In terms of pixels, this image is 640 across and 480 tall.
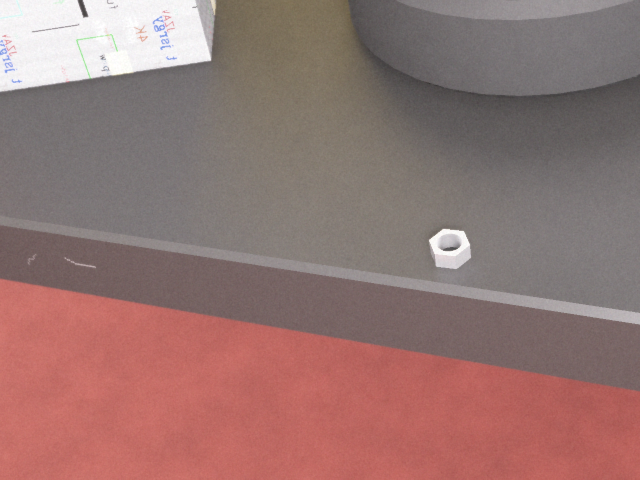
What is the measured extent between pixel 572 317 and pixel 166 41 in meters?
0.175

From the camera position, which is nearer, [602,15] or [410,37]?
[602,15]

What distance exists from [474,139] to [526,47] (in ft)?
0.101

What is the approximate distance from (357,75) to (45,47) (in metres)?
0.107

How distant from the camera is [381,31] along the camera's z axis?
14.10 inches

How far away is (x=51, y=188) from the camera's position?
352 millimetres

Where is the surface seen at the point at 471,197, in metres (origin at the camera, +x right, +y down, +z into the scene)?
(0.043, -0.012, 0.319)

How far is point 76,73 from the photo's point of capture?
39.2cm

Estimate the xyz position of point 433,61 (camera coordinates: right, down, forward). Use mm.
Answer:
(35, -55, 347)

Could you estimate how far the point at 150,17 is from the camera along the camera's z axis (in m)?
0.377

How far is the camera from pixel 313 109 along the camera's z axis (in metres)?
0.361

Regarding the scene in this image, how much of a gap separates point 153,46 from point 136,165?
0.053 meters

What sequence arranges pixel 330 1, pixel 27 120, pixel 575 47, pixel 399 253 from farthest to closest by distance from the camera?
pixel 330 1, pixel 27 120, pixel 575 47, pixel 399 253

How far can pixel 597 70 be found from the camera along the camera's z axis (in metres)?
0.336

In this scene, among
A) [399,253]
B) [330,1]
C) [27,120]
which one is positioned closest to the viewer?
[399,253]

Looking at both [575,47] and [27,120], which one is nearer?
[575,47]

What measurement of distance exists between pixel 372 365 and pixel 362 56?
863 millimetres

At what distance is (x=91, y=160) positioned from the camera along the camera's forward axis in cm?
36.0

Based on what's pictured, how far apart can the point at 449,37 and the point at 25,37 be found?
0.477ft

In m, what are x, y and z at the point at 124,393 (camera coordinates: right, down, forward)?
(-0.215, 0.169, 1.244)

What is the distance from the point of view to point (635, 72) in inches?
13.39

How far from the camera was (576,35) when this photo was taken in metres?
0.327

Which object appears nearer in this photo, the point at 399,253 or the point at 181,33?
the point at 399,253
